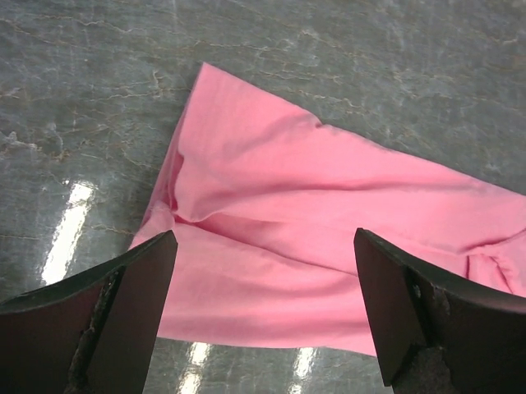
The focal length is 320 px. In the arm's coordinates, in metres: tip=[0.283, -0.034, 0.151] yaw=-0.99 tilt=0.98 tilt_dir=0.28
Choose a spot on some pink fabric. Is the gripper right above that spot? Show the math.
Pink fabric: at (265, 190)
Going straight down, the gripper lands at: (204, 227)
Offset right in the picture: about 0.056 m
Offset up in the picture: about 0.031 m
Picture right, in the arm's axes = (cos(yaw), sin(yaw)) = (cos(-0.99), sin(-0.99)) = (0.549, -0.836)
Picture up, in the arm's axes = (-sin(yaw), cos(yaw)) = (0.836, 0.549)
Move = offset right * picture right + offset up * picture up = 0.056 * (0.549, -0.836) + 0.031 * (0.836, 0.549) = (0.057, -0.030) m
Target = tip + move = (0.283, -0.034) + (0.057, -0.030) = (0.340, -0.064) m
Length of the move = sqrt(0.057^2 + (-0.030)^2) = 0.064 m
Lined up (within 0.02 m)? 0.064 >= 0.02, so no
